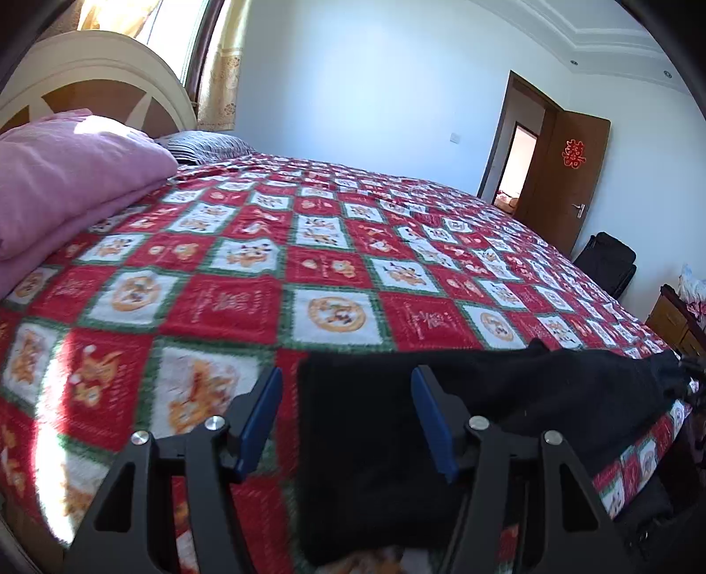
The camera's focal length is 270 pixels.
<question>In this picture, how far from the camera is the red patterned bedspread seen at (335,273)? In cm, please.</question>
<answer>30.1 cm</answer>
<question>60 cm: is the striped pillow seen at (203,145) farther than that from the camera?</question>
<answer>yes</answer>
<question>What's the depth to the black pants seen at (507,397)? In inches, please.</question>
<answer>6.7 in</answer>
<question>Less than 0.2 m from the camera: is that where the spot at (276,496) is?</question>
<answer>yes</answer>
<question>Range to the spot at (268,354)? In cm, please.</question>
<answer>18.6 cm</answer>
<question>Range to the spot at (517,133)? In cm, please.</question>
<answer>317.4 cm</answer>
